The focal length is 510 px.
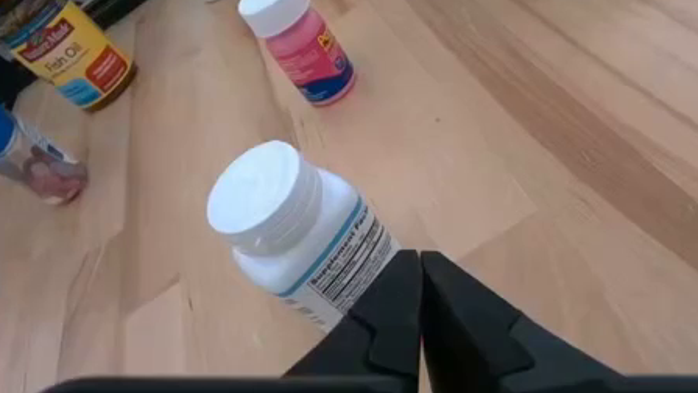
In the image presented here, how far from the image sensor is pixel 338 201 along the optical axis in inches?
7.31

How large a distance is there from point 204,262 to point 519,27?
0.750ft

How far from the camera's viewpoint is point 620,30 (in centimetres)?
24.7

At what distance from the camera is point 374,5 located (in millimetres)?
377

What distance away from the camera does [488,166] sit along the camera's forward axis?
0.241 metres

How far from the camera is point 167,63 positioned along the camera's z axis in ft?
1.645

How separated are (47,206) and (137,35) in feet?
0.809

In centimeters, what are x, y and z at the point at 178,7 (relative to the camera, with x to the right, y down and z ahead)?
(-19.4, -21.7, 58.1)

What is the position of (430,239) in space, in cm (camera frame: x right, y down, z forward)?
(3.8, 2.0, 23.4)

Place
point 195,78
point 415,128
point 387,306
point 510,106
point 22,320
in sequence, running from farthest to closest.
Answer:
1. point 195,78
2. point 22,320
3. point 415,128
4. point 510,106
5. point 387,306

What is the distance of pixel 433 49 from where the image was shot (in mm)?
313

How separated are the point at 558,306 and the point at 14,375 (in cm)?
32.9

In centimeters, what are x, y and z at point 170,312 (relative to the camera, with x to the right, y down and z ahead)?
(-10.0, 6.5, 29.1)

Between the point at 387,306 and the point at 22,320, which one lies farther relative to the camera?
the point at 22,320

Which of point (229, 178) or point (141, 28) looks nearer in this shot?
point (229, 178)

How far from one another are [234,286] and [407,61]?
0.171 m

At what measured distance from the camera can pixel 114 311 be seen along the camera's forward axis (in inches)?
12.46

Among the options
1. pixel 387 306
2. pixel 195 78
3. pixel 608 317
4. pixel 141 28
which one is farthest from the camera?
pixel 141 28

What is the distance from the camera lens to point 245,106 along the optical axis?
0.383 metres

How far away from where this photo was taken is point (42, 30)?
1.480 feet

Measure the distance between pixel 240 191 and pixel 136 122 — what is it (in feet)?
1.048

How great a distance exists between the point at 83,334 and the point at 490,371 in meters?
0.321

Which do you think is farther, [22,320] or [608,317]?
[22,320]
